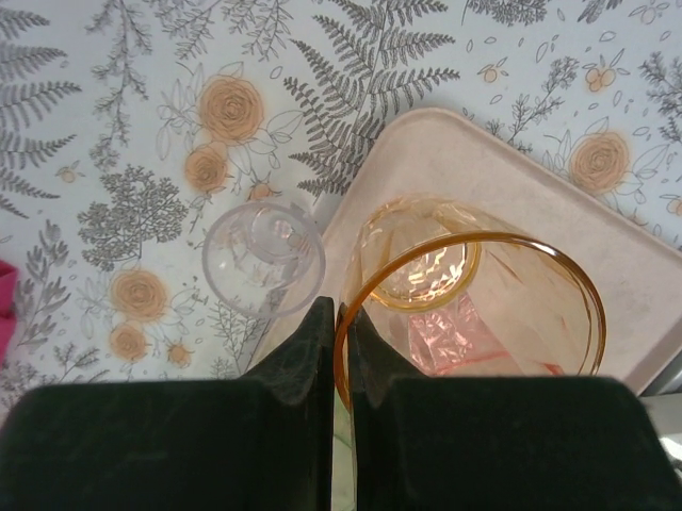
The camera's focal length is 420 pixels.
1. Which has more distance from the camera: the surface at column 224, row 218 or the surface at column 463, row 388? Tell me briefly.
It's the surface at column 224, row 218.
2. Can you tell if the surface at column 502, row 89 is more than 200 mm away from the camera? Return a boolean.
true
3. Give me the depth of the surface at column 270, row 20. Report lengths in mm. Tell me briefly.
I'd say 240 mm.
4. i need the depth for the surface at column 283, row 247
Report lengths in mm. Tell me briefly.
Close to 285 mm.
